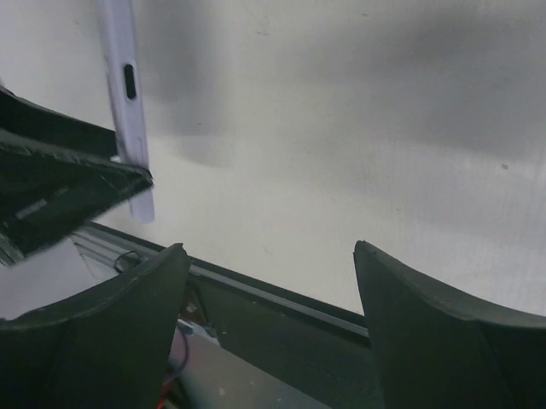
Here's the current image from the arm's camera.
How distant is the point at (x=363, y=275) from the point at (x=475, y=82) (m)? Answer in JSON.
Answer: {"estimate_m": 0.109}
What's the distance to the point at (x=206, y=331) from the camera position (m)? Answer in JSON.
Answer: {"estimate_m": 0.493}
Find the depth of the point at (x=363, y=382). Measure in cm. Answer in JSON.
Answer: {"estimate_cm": 32.5}
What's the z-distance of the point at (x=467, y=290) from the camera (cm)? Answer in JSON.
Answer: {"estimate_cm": 21.4}
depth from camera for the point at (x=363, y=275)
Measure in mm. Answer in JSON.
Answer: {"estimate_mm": 132}
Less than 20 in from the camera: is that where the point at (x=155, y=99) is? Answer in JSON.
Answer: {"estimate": true}
